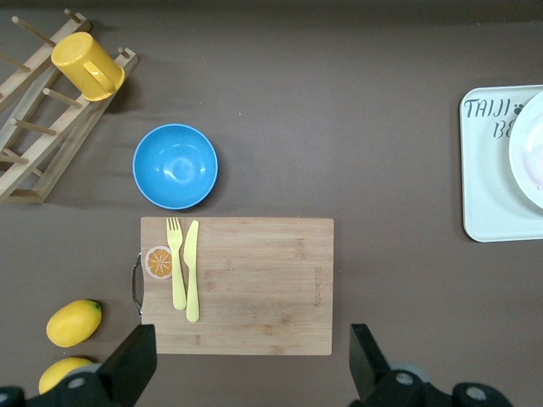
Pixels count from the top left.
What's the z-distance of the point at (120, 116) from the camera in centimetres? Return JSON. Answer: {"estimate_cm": 56.9}
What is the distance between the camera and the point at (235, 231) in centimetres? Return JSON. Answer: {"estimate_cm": 56.0}
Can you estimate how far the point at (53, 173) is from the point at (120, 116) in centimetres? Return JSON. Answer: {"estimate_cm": 14.9}
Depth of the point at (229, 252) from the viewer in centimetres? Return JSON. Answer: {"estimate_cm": 56.0}
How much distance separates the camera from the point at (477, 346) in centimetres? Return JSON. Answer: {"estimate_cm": 57.9}
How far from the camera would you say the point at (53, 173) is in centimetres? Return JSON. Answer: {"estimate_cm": 55.6}
